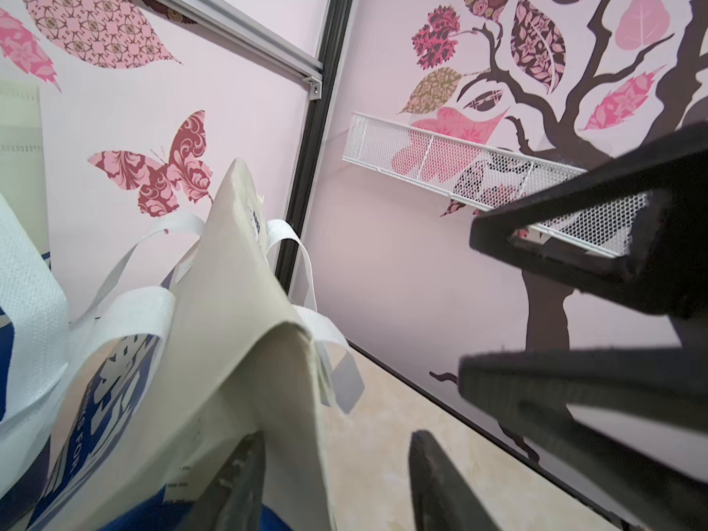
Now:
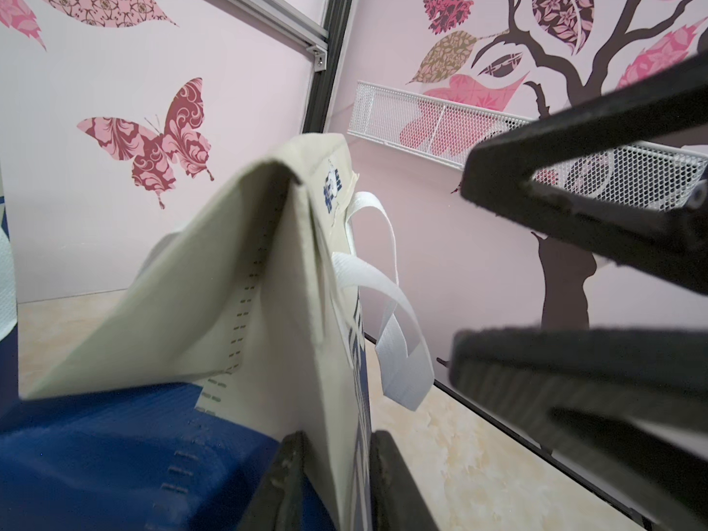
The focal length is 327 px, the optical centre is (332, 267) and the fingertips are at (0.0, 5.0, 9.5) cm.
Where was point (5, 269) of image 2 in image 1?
[62, 322]
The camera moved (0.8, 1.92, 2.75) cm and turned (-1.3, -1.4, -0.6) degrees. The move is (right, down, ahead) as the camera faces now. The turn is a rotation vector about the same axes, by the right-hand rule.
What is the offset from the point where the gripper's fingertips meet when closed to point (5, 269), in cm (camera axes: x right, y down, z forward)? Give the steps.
Same point in image 1: (62, 322)
Lens distortion: small
With the camera's turn undone = (62, 322) rotated by (1.3, 1.4, 0.6) degrees = (76, 311)
Disparity in x = 76 - 5 = 71 px
Pixels from centre = 76 - 332 = -256 px
Depth = (focal length × move right - pixels from centre × move ahead) / disparity = (327 × 0.8 - (-256) × 2.75) / 71 = (261.6 - (-704)) / 71 = 965.6 / 71 = 13.6 cm
Right of the camera = (x - centre x) × depth / focal length = (5 - 332) × 13.6 / 327 = -13.6 cm
Down from the camera = (y - centre y) × depth / focal length = (269 - 267) × 13.6 / 327 = 0.1 cm
Offset = (right, down, depth) - fingertips = (-13.6, 0.1, 13.6) - (0.0, 5.0, 9.5) = (-13.6, -4.9, 4.1) cm
Between the fingers? no
